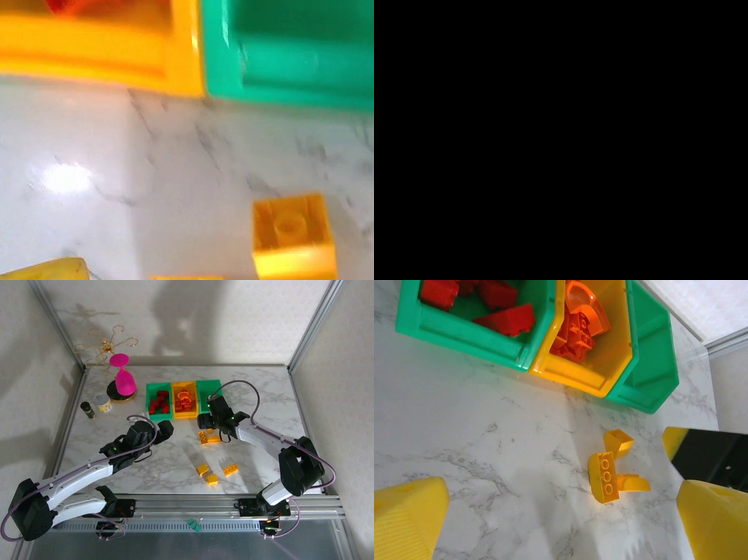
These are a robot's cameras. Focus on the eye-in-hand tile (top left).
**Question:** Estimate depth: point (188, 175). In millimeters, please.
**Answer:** It's roughly 209 millimeters from the lens.

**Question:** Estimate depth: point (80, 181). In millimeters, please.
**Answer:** It's roughly 222 millimeters from the lens.

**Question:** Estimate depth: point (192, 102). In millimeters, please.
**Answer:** It's roughly 215 millimeters from the lens.

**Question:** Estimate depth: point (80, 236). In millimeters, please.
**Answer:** It's roughly 217 millimeters from the lens.

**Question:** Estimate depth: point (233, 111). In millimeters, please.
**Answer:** It's roughly 208 millimeters from the lens.

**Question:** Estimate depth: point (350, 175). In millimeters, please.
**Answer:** It's roughly 189 millimeters from the lens.

